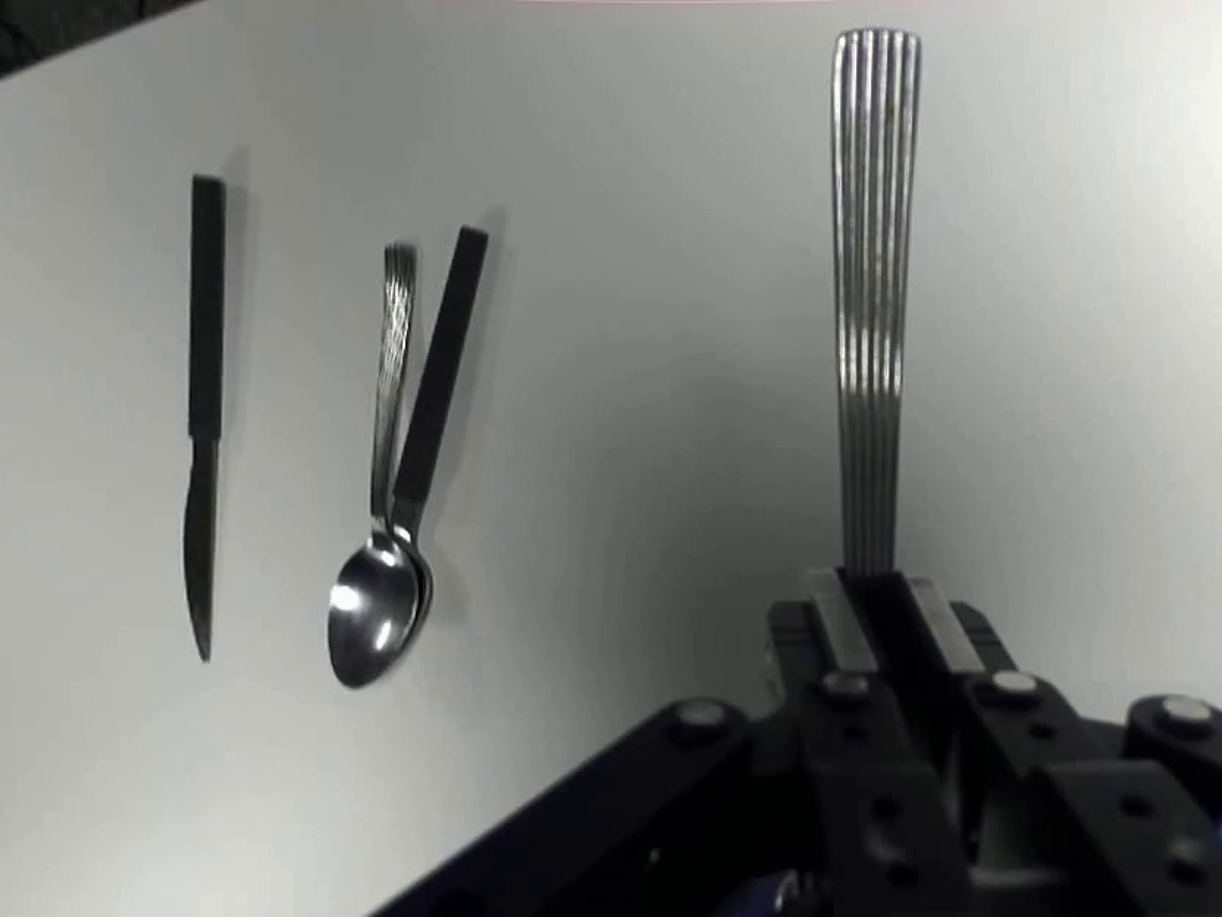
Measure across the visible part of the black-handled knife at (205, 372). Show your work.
Physical size: about 21.1 cm
Opposite edges: (198, 648), (210, 177)
Apparent size = sqrt((210 - 198)^2 + (648 - 177)^2) = 471 px
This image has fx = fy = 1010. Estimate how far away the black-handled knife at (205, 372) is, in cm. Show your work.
Distance = focal length * physical size / apparent size = 1010 * 21.1 / 471 = 45.2 cm
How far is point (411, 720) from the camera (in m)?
0.439
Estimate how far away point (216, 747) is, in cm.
48.0
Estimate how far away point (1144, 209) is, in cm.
31.2
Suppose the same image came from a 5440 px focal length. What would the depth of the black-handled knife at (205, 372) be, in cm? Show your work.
Distance = focal length * physical size / apparent size = 5440 * 21.1 / 471 = 243.7 cm
